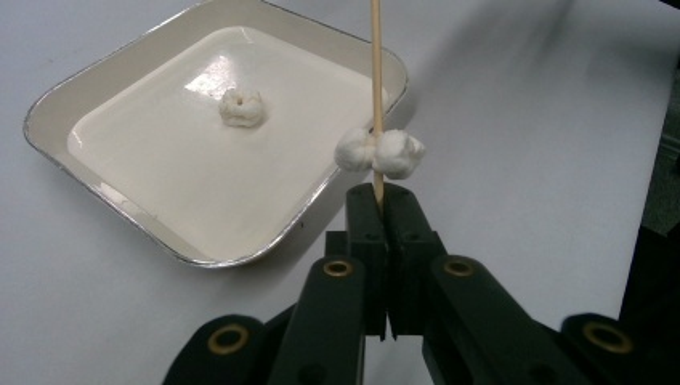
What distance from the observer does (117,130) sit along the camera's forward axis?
18.3 cm

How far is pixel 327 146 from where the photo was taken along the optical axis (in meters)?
0.176

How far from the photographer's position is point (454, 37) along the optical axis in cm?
23.3

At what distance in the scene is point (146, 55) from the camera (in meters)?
0.204

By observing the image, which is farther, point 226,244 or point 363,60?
point 363,60

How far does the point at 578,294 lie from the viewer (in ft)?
0.450

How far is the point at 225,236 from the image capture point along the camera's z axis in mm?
149

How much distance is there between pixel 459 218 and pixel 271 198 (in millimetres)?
85

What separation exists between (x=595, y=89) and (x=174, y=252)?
0.787 ft

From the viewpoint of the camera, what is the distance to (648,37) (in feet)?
0.757

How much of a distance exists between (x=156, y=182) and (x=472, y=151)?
6.15 inches

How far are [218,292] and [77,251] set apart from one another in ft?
0.217

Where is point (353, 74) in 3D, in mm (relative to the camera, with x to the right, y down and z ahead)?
(8, -70, 206)

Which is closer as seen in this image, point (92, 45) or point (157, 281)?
point (157, 281)

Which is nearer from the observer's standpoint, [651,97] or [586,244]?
[586,244]

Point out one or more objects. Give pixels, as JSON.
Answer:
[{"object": "thin wooden skewer", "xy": [374, 81]}, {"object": "white square tray", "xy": [121, 201]}]

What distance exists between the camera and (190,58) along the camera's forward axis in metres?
0.215

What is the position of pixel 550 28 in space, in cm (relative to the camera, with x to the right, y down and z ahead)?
(14.6, -11.4, 23.9)
